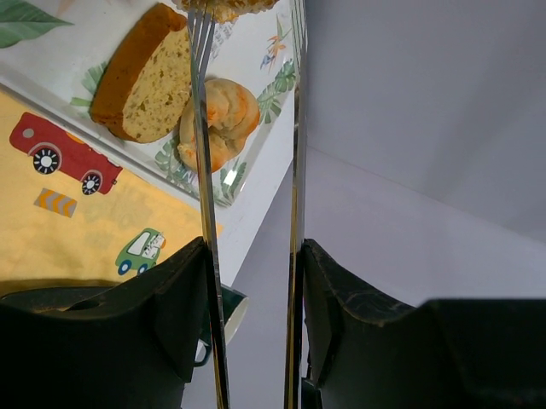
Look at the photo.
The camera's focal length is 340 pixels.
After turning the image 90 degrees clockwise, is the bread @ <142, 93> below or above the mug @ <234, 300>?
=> above
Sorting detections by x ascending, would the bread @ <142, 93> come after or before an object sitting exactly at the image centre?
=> before
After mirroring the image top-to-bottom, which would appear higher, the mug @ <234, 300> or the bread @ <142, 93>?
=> the mug
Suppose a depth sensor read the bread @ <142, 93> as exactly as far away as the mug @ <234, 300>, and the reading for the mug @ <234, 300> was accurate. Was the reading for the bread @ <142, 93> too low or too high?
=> too high
